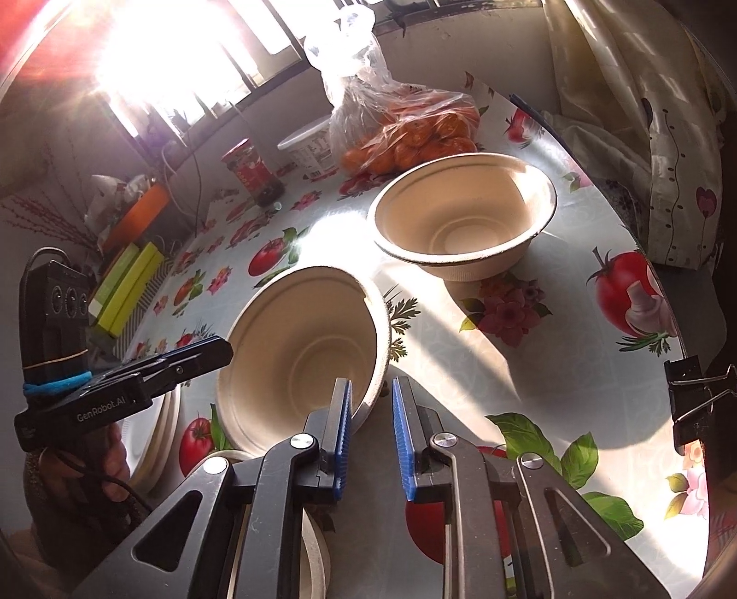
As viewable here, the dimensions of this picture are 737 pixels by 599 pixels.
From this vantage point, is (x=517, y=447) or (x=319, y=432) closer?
(x=319, y=432)

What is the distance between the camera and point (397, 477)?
0.137 metres

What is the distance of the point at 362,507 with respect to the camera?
0.134 metres

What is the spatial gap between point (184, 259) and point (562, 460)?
749 mm

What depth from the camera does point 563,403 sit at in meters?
0.118

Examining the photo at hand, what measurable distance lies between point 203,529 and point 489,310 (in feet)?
0.592

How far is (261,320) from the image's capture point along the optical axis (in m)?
0.199

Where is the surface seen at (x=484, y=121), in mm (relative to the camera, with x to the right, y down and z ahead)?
(173, -285, 326)

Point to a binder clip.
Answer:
(696, 396)

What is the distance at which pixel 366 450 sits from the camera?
0.155 meters

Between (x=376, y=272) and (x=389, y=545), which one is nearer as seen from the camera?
(x=389, y=545)

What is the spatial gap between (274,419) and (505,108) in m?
0.450

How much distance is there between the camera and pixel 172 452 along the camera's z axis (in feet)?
0.746

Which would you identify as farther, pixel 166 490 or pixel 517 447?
pixel 166 490

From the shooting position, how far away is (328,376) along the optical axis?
0.630 feet

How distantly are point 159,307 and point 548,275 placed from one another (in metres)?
0.669

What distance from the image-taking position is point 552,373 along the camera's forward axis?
0.426ft

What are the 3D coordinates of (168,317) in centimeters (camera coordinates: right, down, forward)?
(-37.4, 0.9, 43.7)
